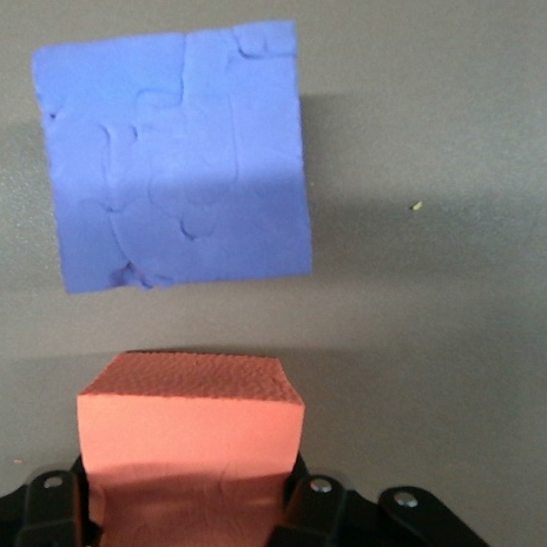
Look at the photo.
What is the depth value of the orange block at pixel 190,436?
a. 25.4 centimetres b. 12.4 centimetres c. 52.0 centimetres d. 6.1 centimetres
b
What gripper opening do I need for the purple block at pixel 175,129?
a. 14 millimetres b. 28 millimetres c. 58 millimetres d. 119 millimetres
c
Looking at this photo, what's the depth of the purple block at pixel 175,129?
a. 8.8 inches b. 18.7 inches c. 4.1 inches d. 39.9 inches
c
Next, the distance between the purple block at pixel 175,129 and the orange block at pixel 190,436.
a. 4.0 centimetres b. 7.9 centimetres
b
